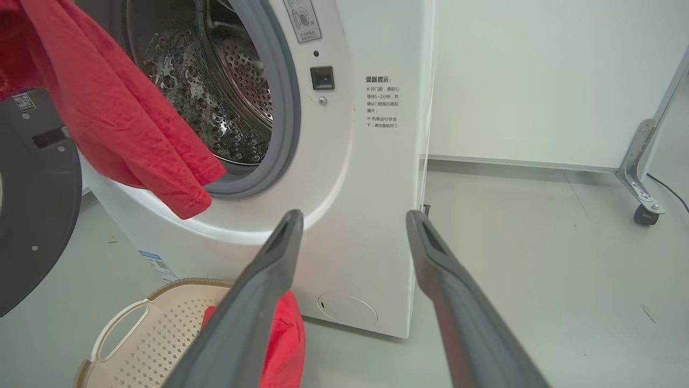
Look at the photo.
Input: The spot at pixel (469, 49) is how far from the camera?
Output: Maybe 0.627 m.
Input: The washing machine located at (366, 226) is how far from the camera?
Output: Maybe 0.313 m.
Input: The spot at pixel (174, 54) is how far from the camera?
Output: Maybe 0.511 m.
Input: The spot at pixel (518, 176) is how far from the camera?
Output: Maybe 0.835 m.
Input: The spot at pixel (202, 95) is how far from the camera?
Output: Maybe 0.590 m.
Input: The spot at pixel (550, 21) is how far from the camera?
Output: Maybe 0.547 m.
